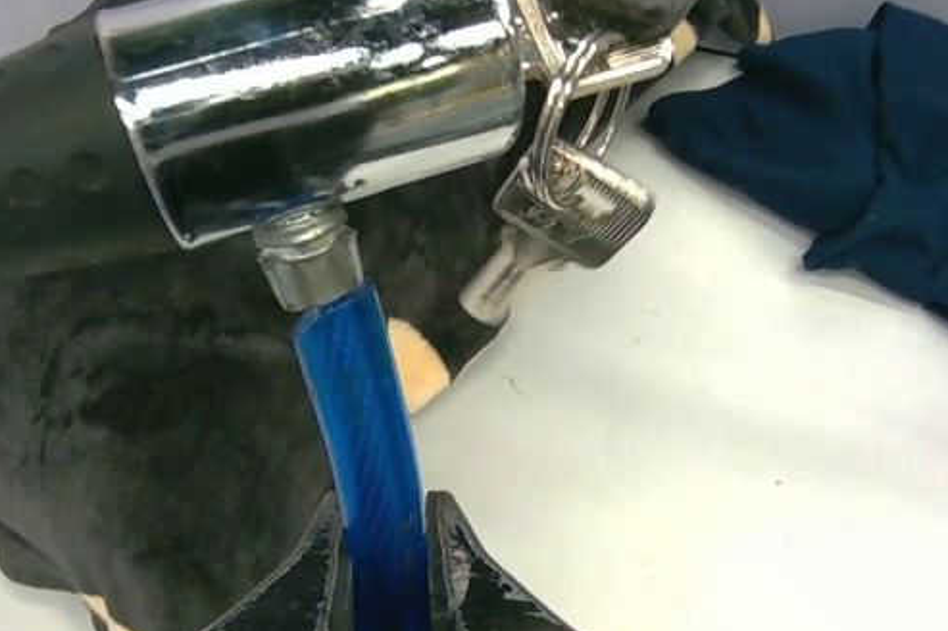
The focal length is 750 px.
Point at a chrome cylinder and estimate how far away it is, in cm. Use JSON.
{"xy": [345, 74], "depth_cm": 6.6}
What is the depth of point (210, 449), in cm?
33.0
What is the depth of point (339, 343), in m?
0.087
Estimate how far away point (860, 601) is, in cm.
37.2
